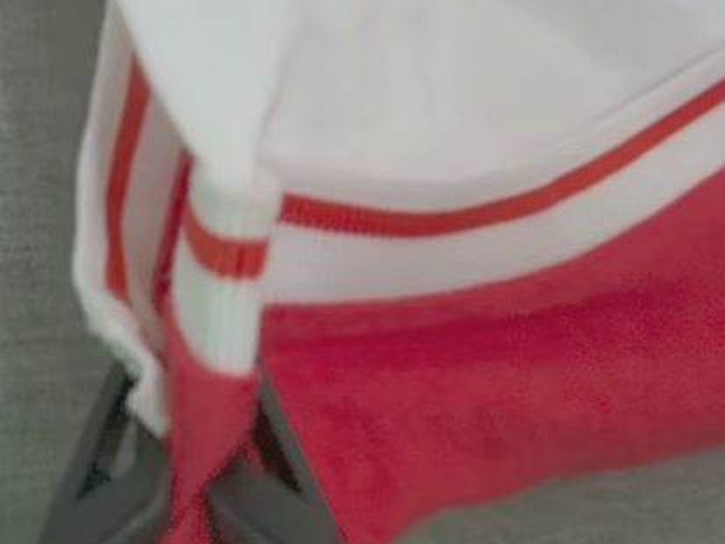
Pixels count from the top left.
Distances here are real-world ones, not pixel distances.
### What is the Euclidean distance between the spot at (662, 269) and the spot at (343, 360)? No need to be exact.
about 6 cm

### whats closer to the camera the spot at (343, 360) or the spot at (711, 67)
the spot at (343, 360)

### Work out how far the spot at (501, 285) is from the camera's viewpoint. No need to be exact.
about 13 cm

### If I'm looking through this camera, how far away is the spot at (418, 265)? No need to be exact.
about 12 cm

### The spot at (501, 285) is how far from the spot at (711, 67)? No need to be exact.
about 5 cm

